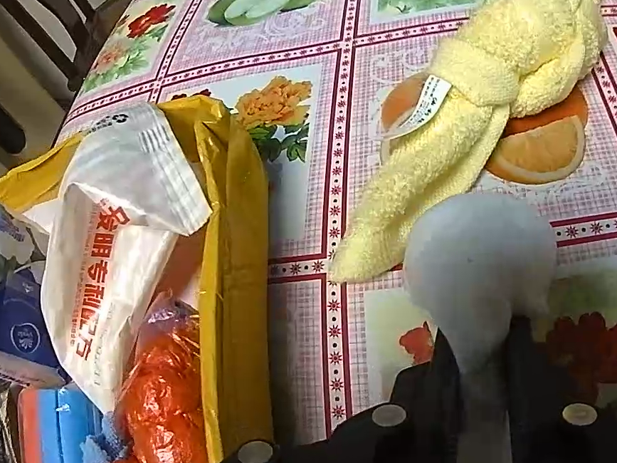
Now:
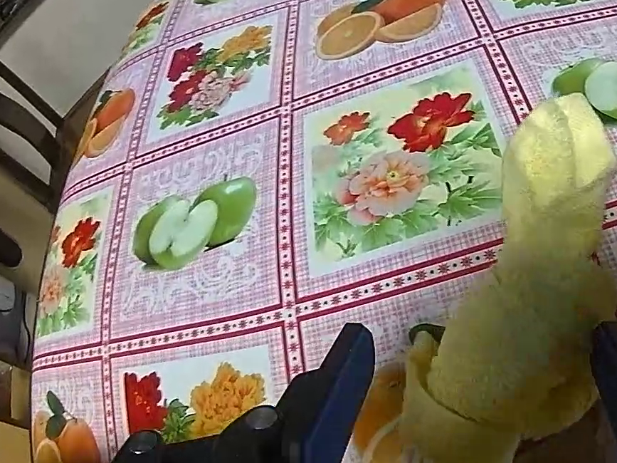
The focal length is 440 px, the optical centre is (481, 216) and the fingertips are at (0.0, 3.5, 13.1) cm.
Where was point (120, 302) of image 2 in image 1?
[185, 49]
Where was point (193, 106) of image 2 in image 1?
out of view
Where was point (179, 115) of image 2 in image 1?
out of view
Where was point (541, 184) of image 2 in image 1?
out of view
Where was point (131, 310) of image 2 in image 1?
[195, 53]
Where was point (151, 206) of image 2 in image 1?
out of view
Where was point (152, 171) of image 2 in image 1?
out of view
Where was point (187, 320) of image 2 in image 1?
[251, 53]
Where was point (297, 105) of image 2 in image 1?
out of view
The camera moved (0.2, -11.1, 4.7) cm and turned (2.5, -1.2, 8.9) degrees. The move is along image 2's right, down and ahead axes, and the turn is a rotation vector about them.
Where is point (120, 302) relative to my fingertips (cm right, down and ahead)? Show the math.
Same point in image 1: (185, 49)
Lens distortion: too large to triangulate
Depth by eye ≈ 17.4 cm
Right of the camera ≈ -19.4 cm
Down from the camera ≈ 4.6 cm
From the fingertips = (right, down, depth) - fingertips = (-19.4, 4.6, 17.4) - (0.0, 3.5, 13.1) = (-19.4, 1.1, 4.3) cm
Would the fingertips close on that exact spot? no
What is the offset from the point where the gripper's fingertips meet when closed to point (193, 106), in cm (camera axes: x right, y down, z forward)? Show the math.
Same point in image 1: out of view, so can't triangulate
Depth by eye ≈ 23.9 cm
Right of the camera ≈ -19.0 cm
Down from the camera ≈ -7.3 cm
From the fingertips = (right, down, depth) - fingertips = (-19.0, -7.3, 23.9) - (0.0, 3.5, 13.1) = (-19.0, -10.8, 10.8) cm
Would the fingertips close on that exact spot? no
